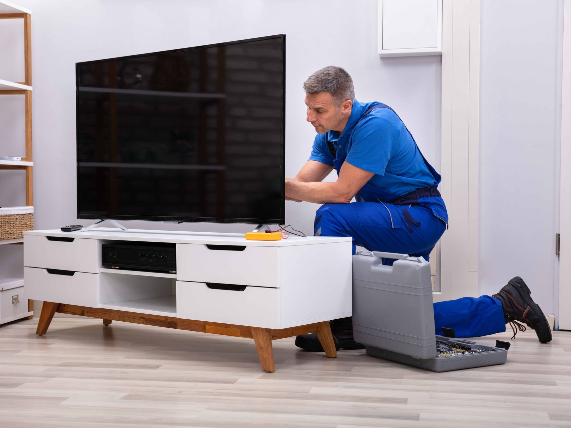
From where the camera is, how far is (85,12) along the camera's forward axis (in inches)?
126

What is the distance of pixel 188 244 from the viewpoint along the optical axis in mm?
2264

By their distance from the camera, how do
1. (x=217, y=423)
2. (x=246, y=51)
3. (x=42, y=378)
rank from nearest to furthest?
(x=217, y=423) < (x=42, y=378) < (x=246, y=51)

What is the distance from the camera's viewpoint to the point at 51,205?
3.27 meters

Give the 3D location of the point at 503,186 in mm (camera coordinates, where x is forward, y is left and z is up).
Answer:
(2824, -1024, 131)

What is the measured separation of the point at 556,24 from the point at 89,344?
254 cm

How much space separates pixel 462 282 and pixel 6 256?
2.43 meters

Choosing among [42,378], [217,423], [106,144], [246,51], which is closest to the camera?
[217,423]

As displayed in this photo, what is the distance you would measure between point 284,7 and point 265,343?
5.76ft

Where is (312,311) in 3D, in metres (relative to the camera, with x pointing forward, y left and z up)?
(2.14, -0.10, -0.35)

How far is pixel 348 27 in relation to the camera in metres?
2.94

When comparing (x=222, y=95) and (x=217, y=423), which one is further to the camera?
(x=222, y=95)

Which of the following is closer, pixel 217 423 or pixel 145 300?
pixel 217 423

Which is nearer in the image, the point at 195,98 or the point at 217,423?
the point at 217,423

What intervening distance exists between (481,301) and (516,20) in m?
1.33

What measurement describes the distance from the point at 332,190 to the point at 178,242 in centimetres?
64

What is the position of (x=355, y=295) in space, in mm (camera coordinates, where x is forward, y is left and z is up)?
(2285, -268, -311)

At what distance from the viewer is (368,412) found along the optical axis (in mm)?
1636

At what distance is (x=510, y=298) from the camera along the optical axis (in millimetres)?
2471

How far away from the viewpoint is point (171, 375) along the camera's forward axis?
6.69 ft

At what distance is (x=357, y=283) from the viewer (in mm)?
2278

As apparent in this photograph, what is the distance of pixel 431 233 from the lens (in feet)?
7.95

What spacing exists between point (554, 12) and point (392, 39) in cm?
74
